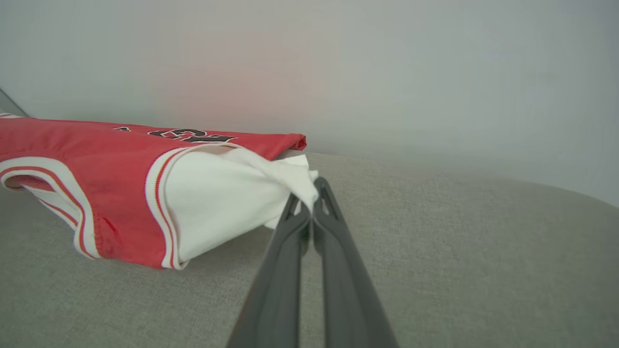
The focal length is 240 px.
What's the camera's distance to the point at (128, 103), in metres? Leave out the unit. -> 0.464
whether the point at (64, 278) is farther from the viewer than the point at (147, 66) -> No
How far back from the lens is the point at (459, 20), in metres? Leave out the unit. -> 0.280
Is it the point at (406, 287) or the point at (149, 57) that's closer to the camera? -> point at (406, 287)
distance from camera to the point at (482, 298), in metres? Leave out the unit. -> 0.189
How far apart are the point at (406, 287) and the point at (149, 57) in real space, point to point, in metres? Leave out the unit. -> 0.485
